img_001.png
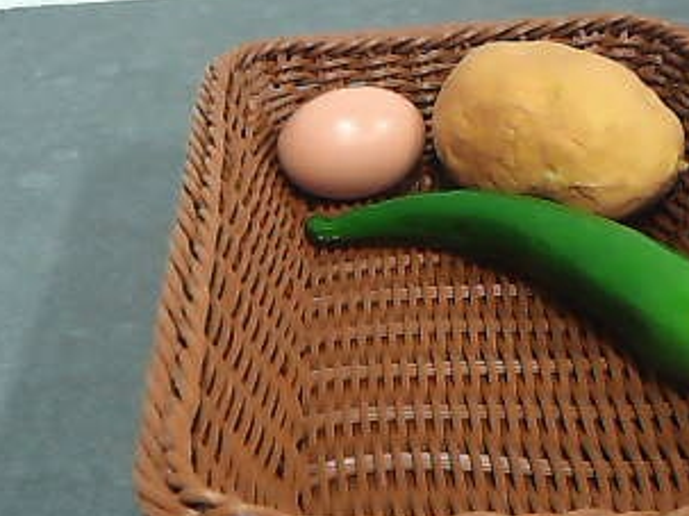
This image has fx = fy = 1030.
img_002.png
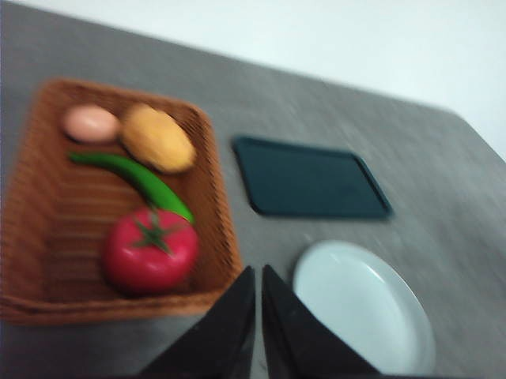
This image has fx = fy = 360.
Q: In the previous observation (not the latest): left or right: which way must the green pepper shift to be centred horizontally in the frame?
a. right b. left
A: b
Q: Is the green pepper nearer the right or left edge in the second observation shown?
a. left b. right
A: a
